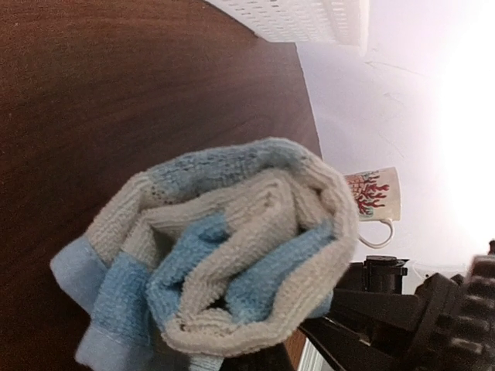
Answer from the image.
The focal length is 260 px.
Prompt: The printed mug at 375,196 sits on which side of the fingers, left or right?
Response: right

Prompt: What's the approach distance from the fingertips to the printed mug at 375,196, in cm?
Response: 28.3 centimetres

